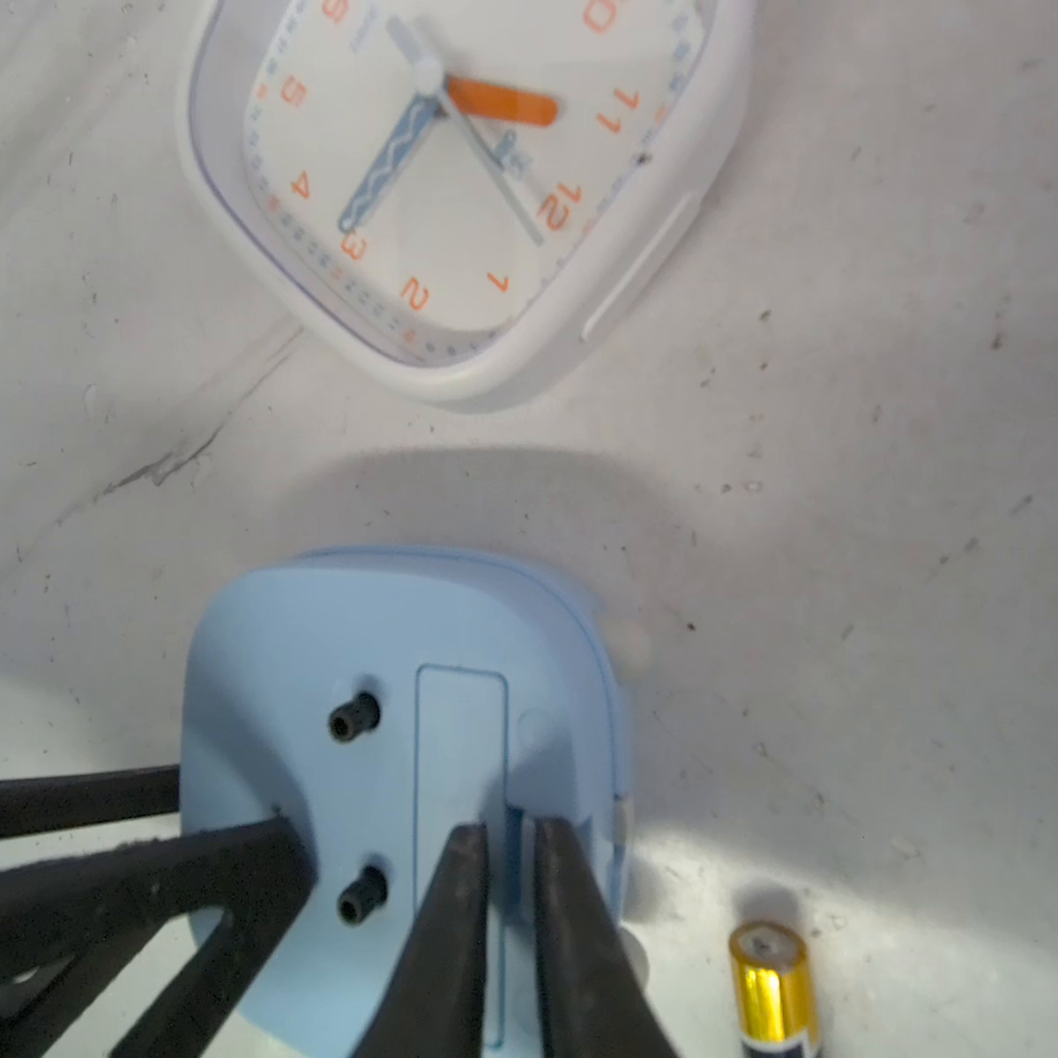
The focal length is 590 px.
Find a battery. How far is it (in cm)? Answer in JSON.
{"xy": [771, 953], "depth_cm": 11.2}
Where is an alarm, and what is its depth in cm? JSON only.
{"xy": [453, 167], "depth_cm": 11.0}
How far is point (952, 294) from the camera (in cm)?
10.6
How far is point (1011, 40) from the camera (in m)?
0.102
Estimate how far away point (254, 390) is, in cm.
16.7
